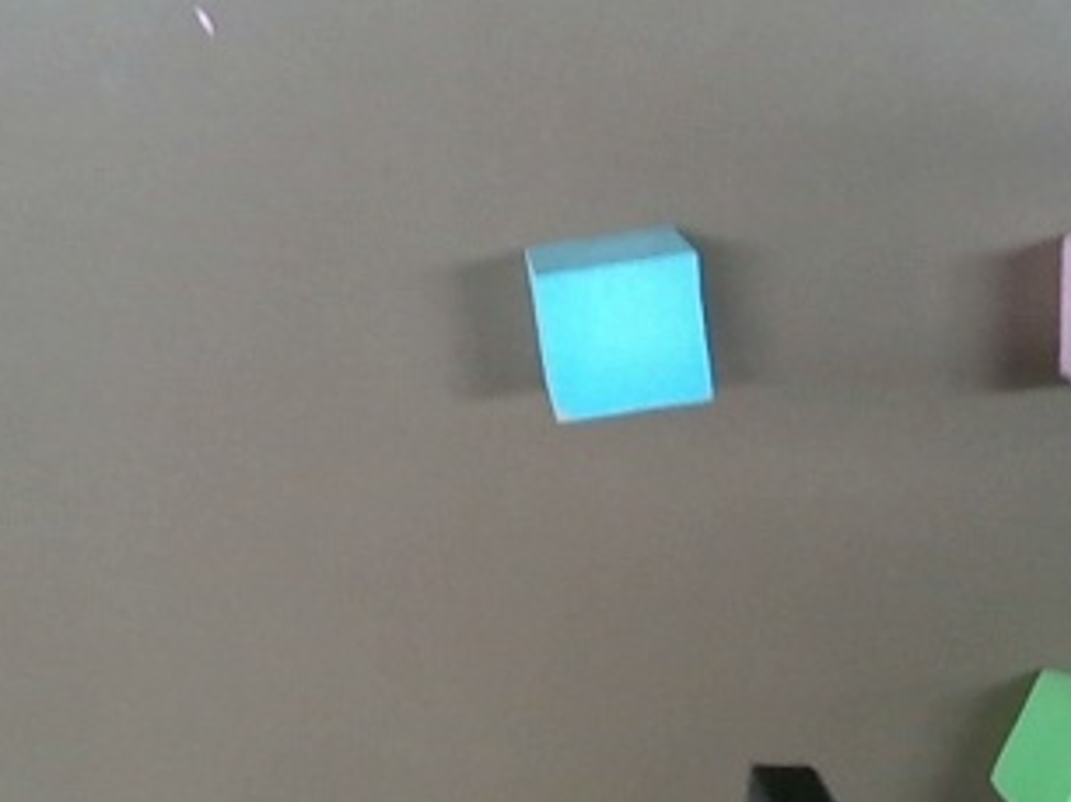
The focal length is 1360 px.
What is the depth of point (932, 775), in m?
0.626
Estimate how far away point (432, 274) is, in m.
0.574
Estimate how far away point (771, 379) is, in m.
0.582
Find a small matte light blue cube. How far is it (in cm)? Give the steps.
Location: (614, 295)
Edge pixels: (540, 335), (700, 312)
Span in pixels = sqrt((700 - 540)**2 + (335 - 312)**2) = 162 px
True span ~ 6.1 cm
Depth = focal length * true span / span in pixels = 1360 * 6.1 / 162 = 51.2 cm
